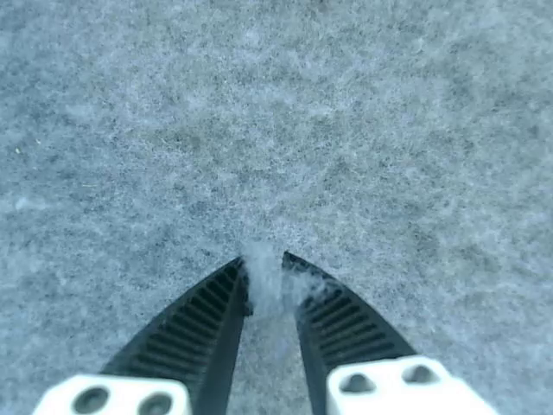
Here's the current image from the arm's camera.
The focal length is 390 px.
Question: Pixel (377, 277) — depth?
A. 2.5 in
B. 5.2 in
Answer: B

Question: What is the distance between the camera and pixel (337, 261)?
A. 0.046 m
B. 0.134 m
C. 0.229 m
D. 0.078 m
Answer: B

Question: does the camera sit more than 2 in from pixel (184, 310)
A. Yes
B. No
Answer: A

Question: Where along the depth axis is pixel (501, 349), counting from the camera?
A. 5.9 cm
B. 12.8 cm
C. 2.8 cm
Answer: B

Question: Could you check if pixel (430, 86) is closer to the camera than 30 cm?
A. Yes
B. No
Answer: A

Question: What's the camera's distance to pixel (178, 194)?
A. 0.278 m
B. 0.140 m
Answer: B

